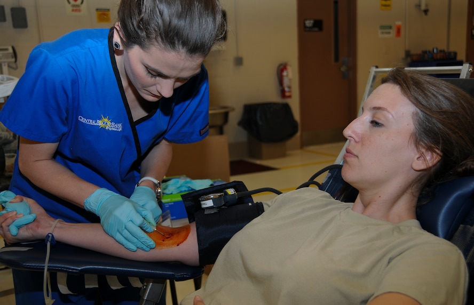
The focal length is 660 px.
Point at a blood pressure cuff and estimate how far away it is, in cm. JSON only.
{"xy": [216, 189], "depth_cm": 162.8}
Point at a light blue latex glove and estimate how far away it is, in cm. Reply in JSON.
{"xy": [122, 218], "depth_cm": 150.8}
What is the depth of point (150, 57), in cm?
148.1
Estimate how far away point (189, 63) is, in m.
1.490
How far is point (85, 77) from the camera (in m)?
1.568
